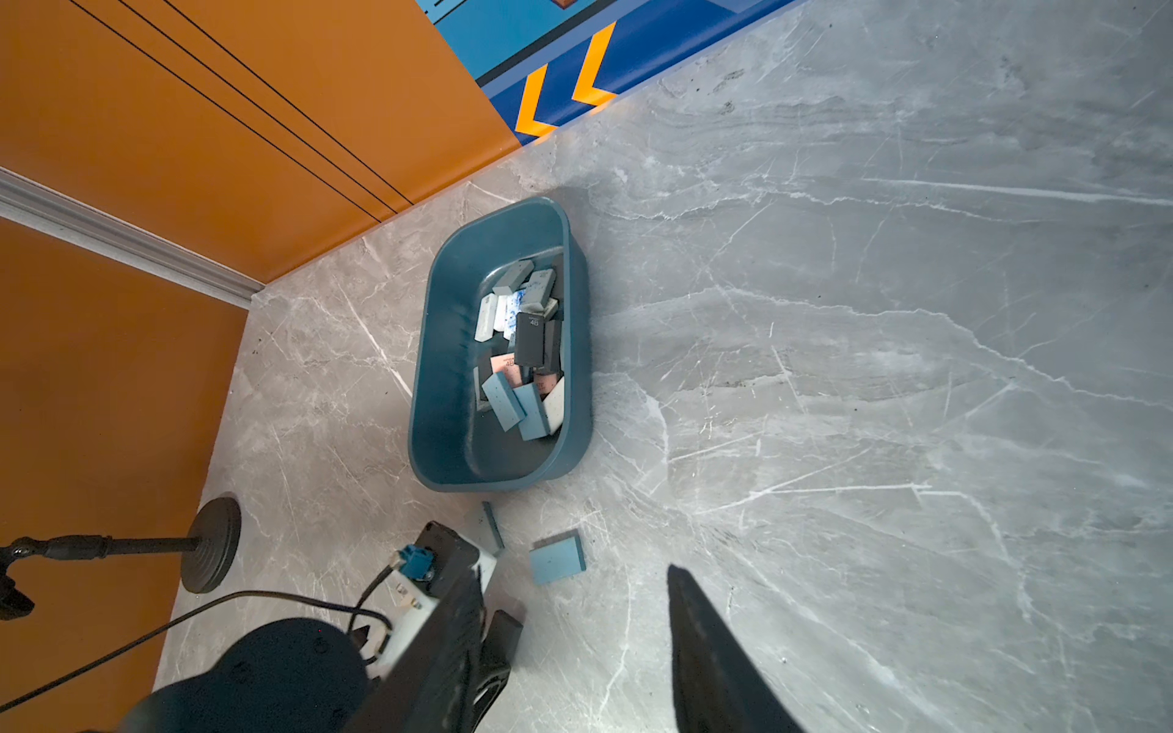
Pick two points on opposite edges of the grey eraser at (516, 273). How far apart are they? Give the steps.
Physical size: about 4.7 cm
Opposite edges: (499, 294), (528, 260)
Apparent size = sqrt((528 - 499)^2 + (294 - 260)^2) = 45 px
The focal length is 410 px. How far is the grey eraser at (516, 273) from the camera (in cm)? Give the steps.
Depth = focal length * physical size / apparent size = 410 * 4.7 / 45 = 42.8 cm
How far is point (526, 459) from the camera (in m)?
0.374
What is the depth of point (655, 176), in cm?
40.7
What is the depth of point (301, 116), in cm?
49.9
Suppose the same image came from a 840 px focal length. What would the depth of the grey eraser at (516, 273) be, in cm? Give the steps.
Depth = focal length * physical size / apparent size = 840 * 4.7 / 45 = 87.7 cm
